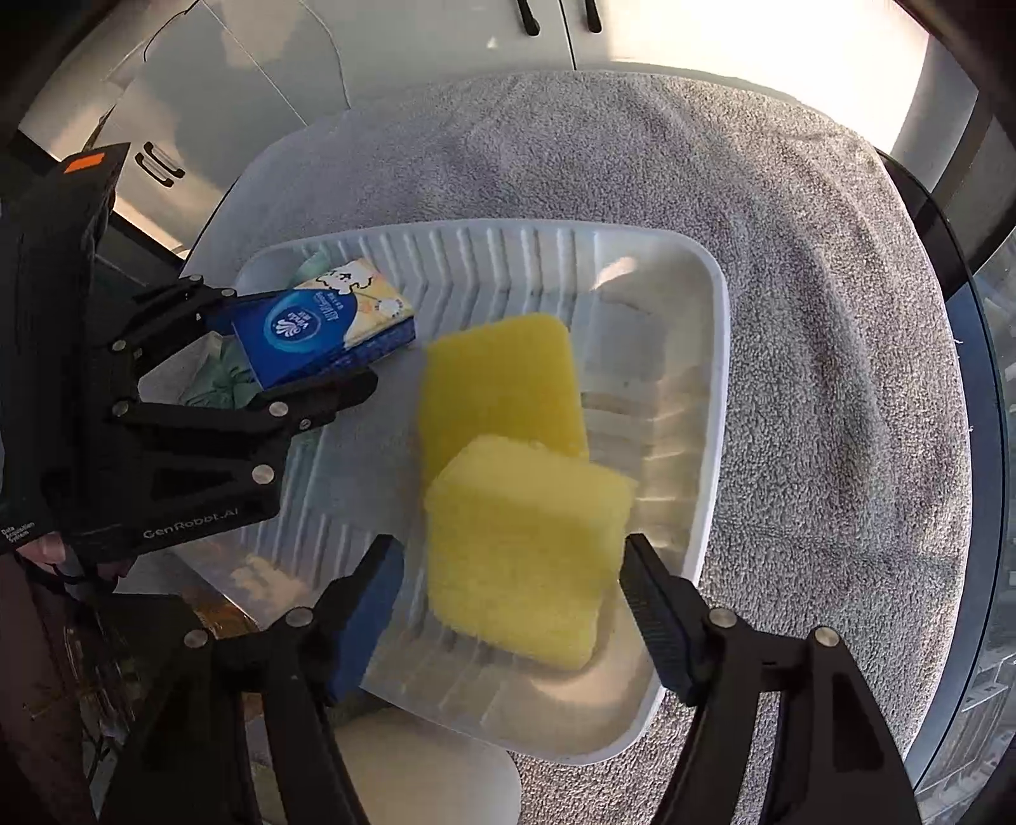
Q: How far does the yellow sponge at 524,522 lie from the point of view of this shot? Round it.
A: From the viewpoint of this photo, the yellow sponge at 524,522 is 0.10 metres away.
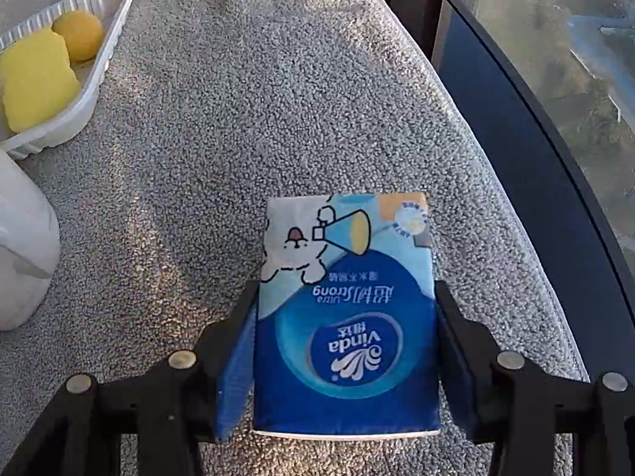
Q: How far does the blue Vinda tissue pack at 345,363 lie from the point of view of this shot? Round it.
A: From the viewpoint of this photo, the blue Vinda tissue pack at 345,363 is 0.09 metres away.
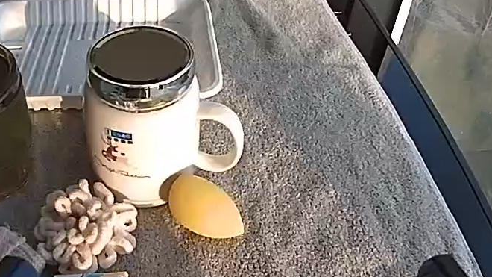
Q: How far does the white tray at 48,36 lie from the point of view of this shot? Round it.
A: From the viewpoint of this photo, the white tray at 48,36 is 0.52 metres away.
